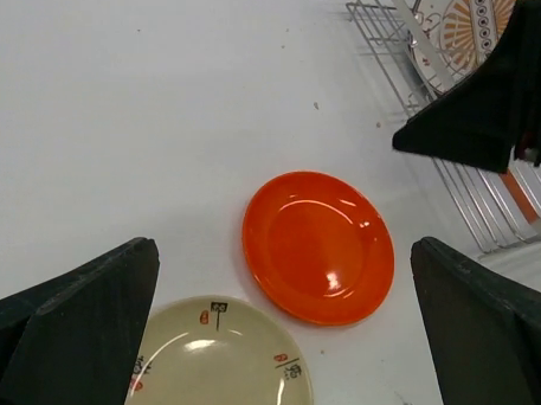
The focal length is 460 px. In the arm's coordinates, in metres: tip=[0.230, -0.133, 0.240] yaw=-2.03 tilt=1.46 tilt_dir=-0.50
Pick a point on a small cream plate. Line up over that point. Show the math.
Small cream plate: pixel (219, 399)
Where the gripper would land: (176, 375)
Offset right in the picture ≈ 0.033 m
Offset up in the picture ≈ -0.014 m
Picture right, in the arm's axes = (cos(yaw), sin(yaw)) = (cos(-2.03), sin(-2.03)) = (-0.443, -0.896)
Picture up, in the arm's axes = (-sin(yaw), cos(yaw)) = (0.896, -0.443)
Move = offset right * picture right + offset up * picture up = 0.033 * (-0.443, -0.896) + (-0.014) * (0.896, -0.443) = (-0.027, -0.023) m
Target = tip + move = (0.230, -0.133) + (-0.027, -0.023) = (0.203, -0.156) m
Distance to move = sqrt((-0.027)^2 + (-0.023)^2) = 0.035 m
Lined up to begin with (within 0.02 m)? 0.035 >= 0.02, so no
